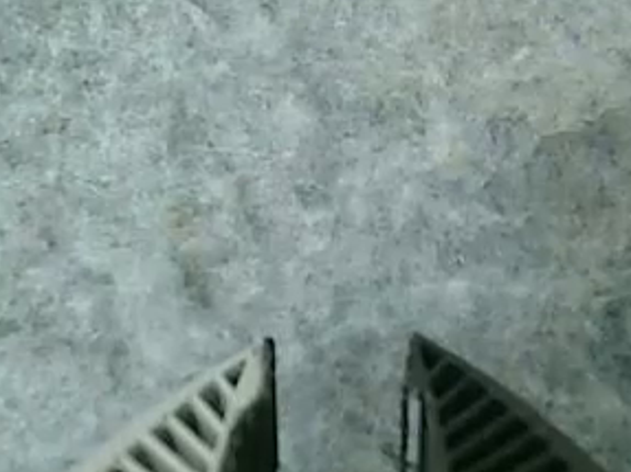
> Can you tell how far the spot at <451, 113> is from the camera? I need it in cm. Roughly is fine. Format: JSON
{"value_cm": 18}
> Estimate depth: the spot at <115, 207>. I need it in cm. Roughly is fine. Format: JSON
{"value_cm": 18}
> What is the distance between the camera and the spot at <489, 156>? I need it in cm. Roughly is fine. Format: JSON
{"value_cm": 18}
> Distance of the spot at <111, 288> from the lens? I need it in cm. Roughly is fine. Format: JSON
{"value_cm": 17}
